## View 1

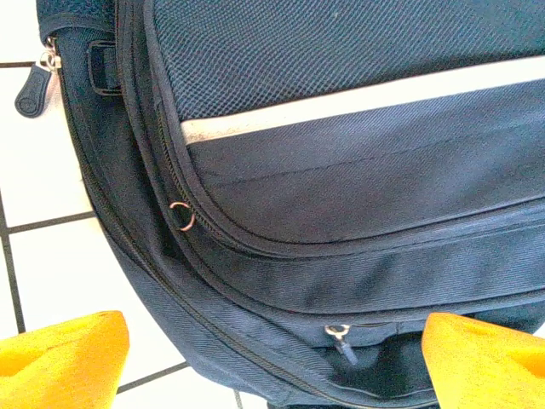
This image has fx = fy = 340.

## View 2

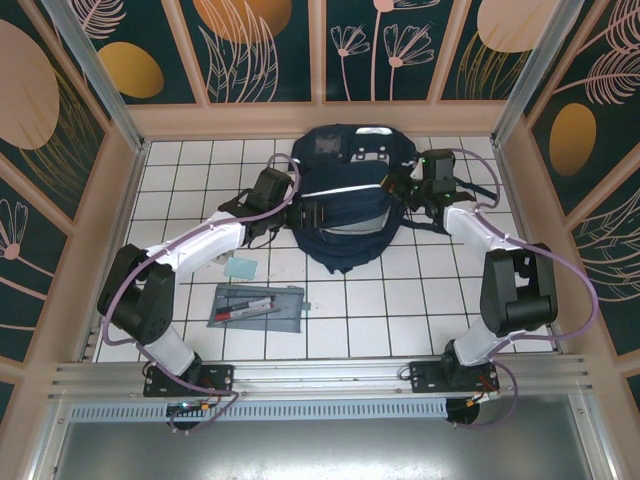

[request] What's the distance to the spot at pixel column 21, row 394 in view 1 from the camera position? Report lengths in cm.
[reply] about 5.7 cm
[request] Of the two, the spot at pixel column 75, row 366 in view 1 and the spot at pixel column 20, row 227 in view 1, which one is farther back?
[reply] the spot at pixel column 20, row 227 in view 1
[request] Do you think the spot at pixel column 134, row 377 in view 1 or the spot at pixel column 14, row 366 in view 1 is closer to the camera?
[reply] the spot at pixel column 14, row 366 in view 1
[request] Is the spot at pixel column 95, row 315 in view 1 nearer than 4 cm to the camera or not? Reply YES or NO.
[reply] NO
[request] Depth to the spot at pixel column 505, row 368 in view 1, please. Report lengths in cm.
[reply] about 6.4 cm
